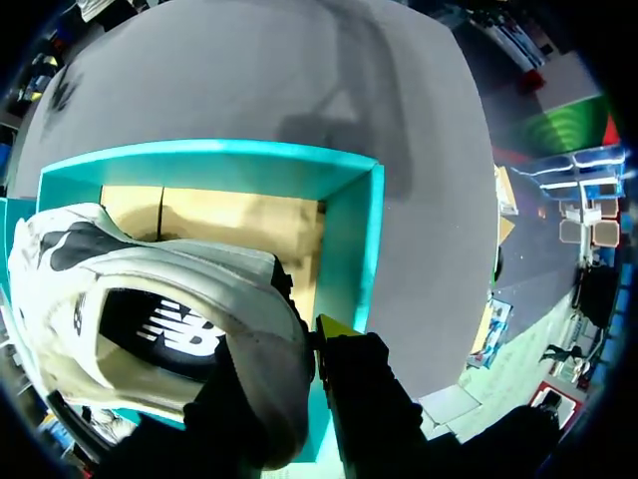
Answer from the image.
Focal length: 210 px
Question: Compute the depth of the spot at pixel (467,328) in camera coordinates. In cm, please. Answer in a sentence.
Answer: The spot at pixel (467,328) appears at a camera distance of 30.1 cm.

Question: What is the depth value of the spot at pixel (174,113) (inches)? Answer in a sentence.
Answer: In camera coordinates, the spot at pixel (174,113) has a depth of 8.8 in.

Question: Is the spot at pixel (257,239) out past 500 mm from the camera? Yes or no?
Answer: no

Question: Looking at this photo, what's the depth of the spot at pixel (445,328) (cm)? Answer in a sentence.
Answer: Seen from the camera, the spot at pixel (445,328) lies at a depth of 29.2 cm.

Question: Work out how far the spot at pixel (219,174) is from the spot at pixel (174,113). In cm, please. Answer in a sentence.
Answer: The distance from the spot at pixel (219,174) to the spot at pixel (174,113) is 19.5 cm.

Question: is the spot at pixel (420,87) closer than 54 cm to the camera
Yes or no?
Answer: yes

